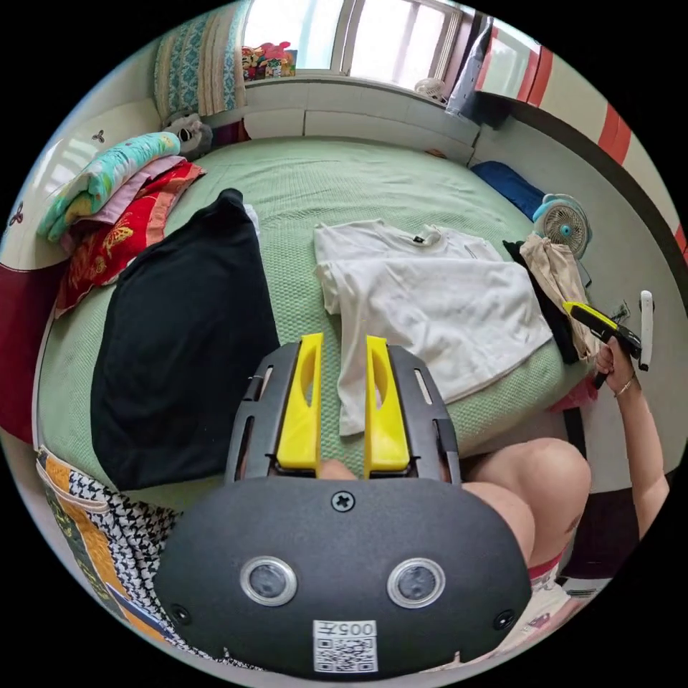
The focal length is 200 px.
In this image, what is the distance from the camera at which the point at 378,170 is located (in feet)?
2.053

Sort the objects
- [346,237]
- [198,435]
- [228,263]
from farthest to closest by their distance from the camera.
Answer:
[346,237] → [228,263] → [198,435]

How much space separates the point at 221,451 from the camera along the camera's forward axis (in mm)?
187

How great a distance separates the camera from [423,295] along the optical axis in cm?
34.5

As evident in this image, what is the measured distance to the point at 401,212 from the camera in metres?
0.454

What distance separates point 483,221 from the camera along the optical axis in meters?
0.531

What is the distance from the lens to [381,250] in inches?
14.75

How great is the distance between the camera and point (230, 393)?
0.211 m

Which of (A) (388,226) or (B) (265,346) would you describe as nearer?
(B) (265,346)

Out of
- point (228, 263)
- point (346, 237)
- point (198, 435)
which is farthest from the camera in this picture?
point (346, 237)

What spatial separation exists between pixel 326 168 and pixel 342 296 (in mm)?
674

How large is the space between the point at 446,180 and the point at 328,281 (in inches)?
39.44

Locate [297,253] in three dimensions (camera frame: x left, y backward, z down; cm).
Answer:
(9.2, -33.7, -17.3)

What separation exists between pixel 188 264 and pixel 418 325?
0.383 m

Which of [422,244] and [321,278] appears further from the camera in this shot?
[422,244]

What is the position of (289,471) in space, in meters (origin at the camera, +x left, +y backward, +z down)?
(0.021, -0.062, 0.044)

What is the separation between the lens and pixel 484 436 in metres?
0.283

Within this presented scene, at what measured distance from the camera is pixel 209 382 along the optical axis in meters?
0.204

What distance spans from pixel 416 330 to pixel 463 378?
107mm

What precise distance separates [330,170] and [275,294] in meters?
0.620

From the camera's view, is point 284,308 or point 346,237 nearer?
point 284,308

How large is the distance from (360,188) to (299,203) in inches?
8.82

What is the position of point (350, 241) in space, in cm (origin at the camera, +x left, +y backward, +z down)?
(-0.5, -36.7, -21.2)
